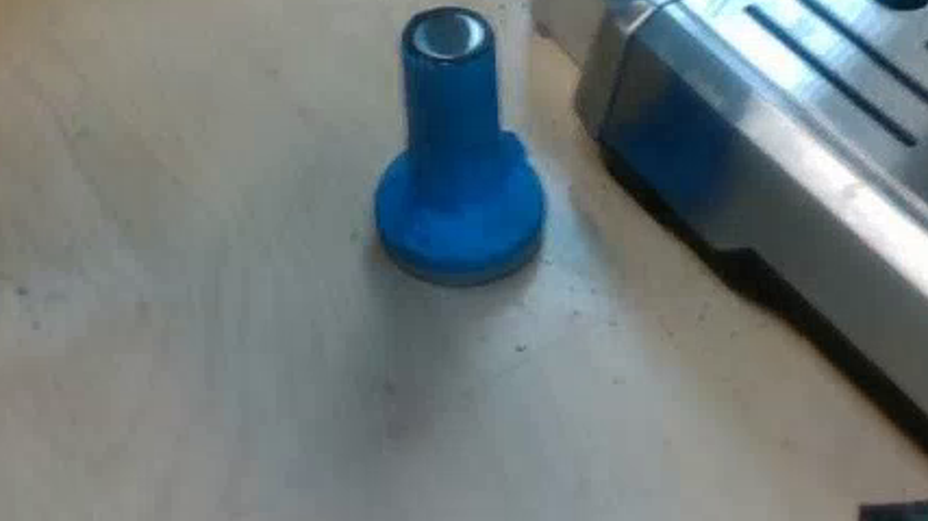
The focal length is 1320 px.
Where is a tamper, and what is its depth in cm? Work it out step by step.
Pixel: (459, 174)
Endpoints: (459, 7), (459, 285)
Size in pixels = 285 - 7 = 278 px
True size ≈ 7.7 cm
Depth = focal length × true size / size in pixels = 1320 × 7.7 / 278 = 36.6 cm
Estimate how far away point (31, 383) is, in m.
0.360
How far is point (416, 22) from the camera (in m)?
0.345
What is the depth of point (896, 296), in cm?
31.7
